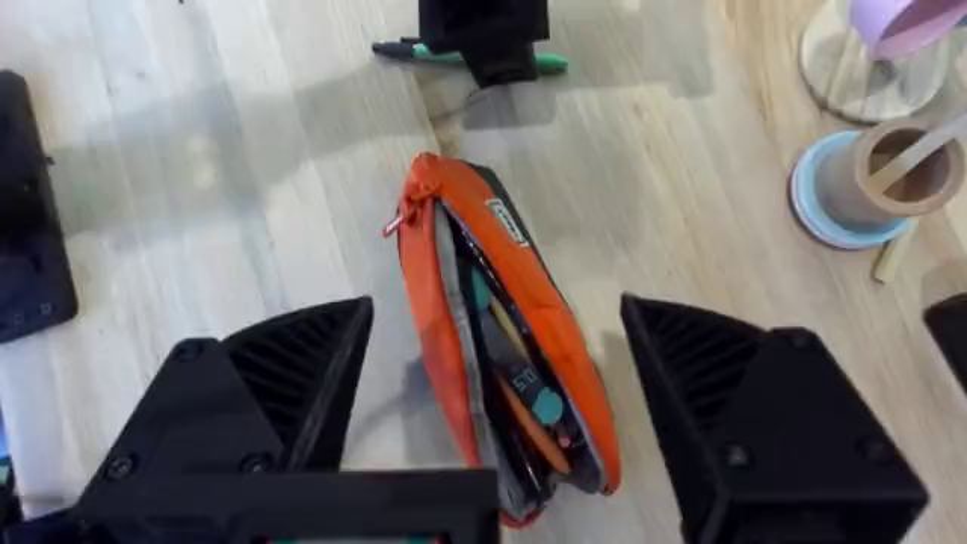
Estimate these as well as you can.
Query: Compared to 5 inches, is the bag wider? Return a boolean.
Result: false
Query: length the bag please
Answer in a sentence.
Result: From one end to the other, the bag is roughly 8.4 inches.
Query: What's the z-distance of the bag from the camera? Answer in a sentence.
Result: The z-distance from the camera to the bag is 13.6 inches.
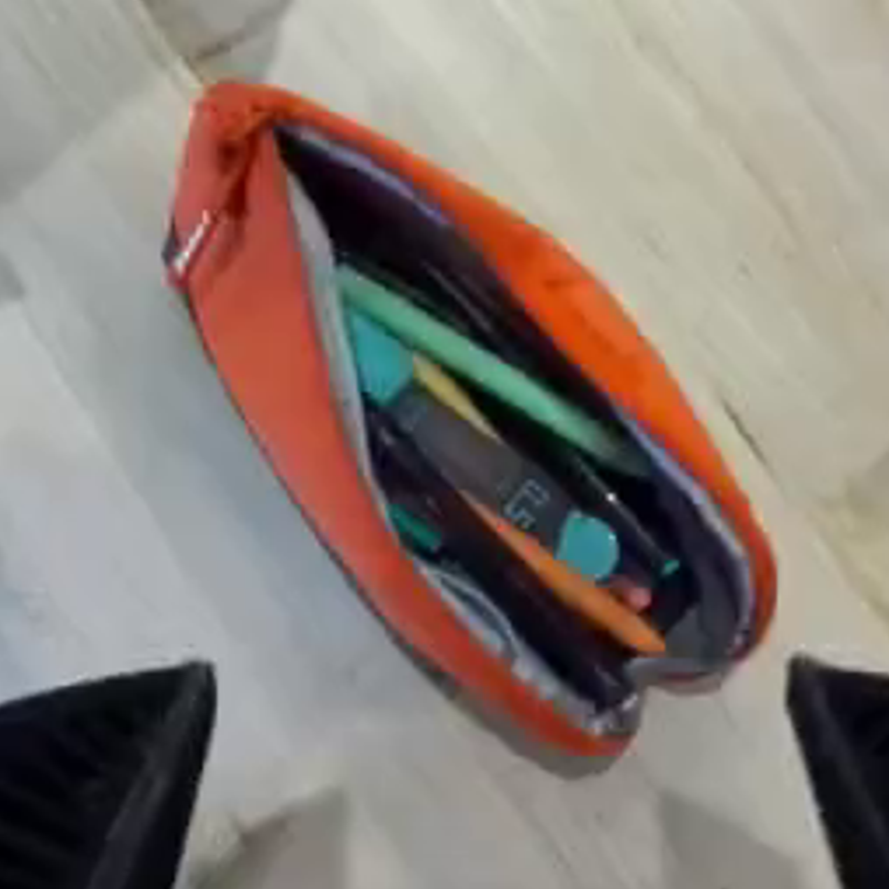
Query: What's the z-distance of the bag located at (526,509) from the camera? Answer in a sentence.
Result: The z-distance from the camera to the bag located at (526,509) is 15.2 inches.
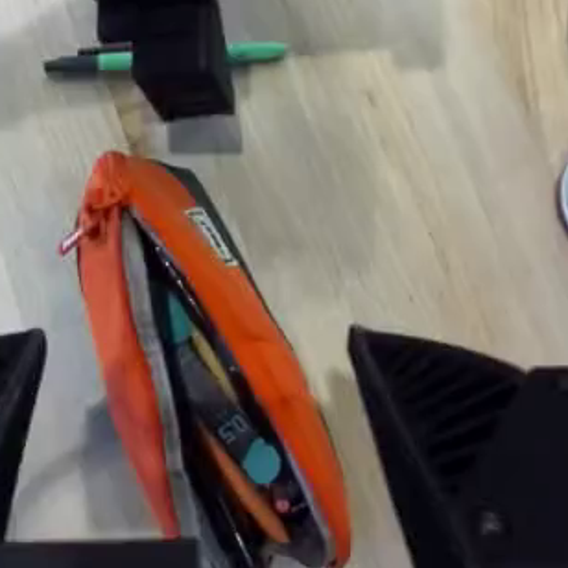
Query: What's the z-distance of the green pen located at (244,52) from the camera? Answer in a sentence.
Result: The z-distance from the camera to the green pen located at (244,52) is 15.7 inches.
